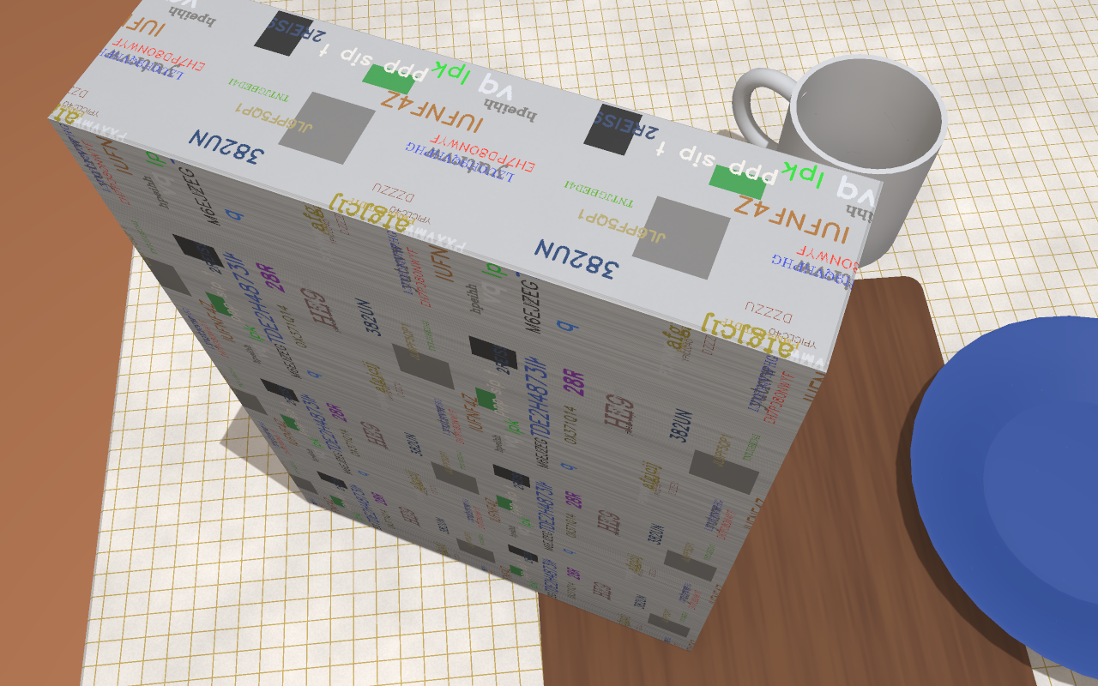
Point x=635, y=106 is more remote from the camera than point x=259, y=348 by 27.9 cm.
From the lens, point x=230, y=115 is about 24.8 cm away.
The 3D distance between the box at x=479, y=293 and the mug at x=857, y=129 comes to 38.3 cm.
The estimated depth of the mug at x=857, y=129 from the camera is 55.9 cm.
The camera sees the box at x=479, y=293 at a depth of 24.2 cm.
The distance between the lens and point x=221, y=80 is 25.4 cm.
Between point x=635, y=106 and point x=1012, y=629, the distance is 35.1 cm.
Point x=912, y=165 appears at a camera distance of 48.2 cm.
